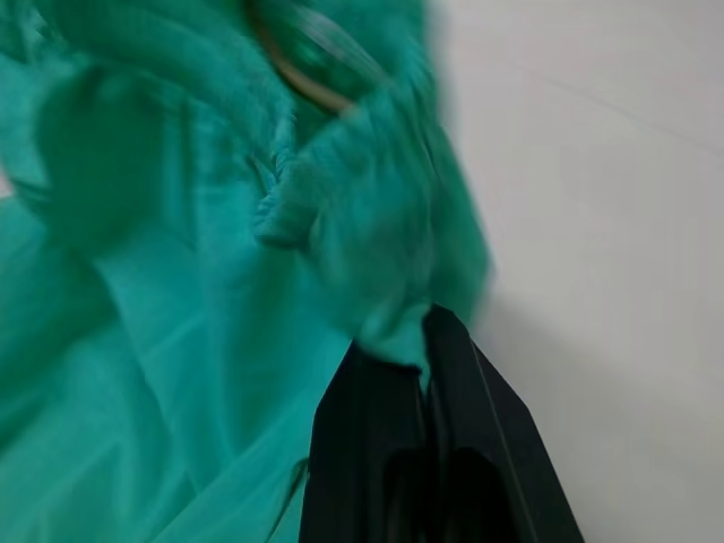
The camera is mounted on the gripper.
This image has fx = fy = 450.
* **distance from camera to the surface at [449, 353]:** 7 cm
* **3D dist the surface at [481, 408] to the surface at [449, 353]:** 1 cm
* **distance the surface at [549, 462] to the surface at [355, 351]:** 3 cm
* **lens-to-surface at [549, 462] distance:** 6 cm
* **the surface at [372, 405] range from camera:** 6 cm
* **range to the surface at [429, 410]:** 7 cm
* **the surface at [481, 408] z-depth:** 6 cm
* **estimated 3D distance, the surface at [447, 391] to the surface at [372, 405]:** 1 cm
